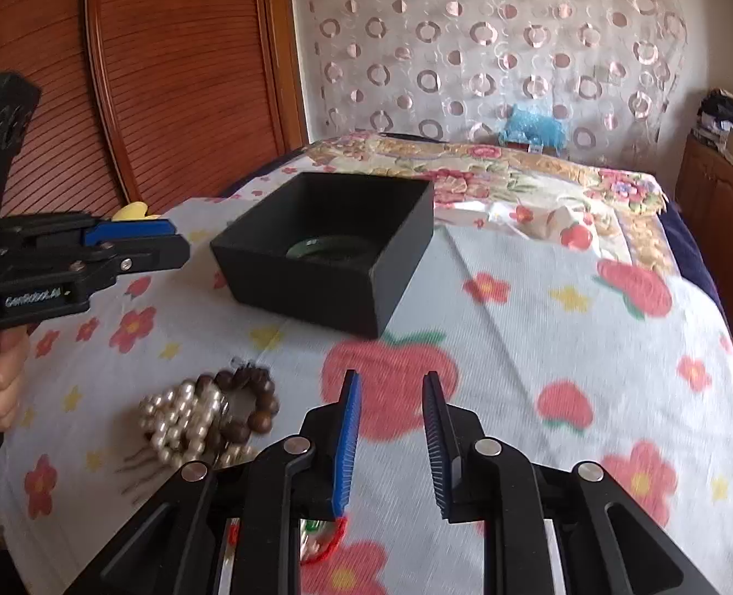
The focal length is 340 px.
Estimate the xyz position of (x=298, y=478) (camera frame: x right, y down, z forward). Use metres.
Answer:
(-0.017, 0.043, 0.071)

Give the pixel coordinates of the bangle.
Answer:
(328, 250)

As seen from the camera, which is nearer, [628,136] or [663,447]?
[663,447]

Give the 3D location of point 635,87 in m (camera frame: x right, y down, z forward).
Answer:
(1.399, -1.137, 1.095)

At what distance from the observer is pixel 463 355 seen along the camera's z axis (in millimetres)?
194

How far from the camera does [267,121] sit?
1.17 m

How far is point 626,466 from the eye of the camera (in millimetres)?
120

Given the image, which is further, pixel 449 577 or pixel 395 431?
pixel 395 431

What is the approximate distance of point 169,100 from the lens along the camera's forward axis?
2.467 feet

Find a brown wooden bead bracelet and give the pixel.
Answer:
[251,401]

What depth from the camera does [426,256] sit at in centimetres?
27.0

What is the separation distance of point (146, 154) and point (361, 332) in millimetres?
931

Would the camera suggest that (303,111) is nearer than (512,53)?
No

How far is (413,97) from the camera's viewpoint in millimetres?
1772

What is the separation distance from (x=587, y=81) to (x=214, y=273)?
78.48 inches

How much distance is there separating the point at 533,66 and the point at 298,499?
2061 mm

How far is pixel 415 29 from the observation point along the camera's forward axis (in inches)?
57.69

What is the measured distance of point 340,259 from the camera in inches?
10.36

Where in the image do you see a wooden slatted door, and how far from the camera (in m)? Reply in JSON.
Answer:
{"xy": [174, 66], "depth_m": 0.711}

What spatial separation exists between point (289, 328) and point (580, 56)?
6.560 feet
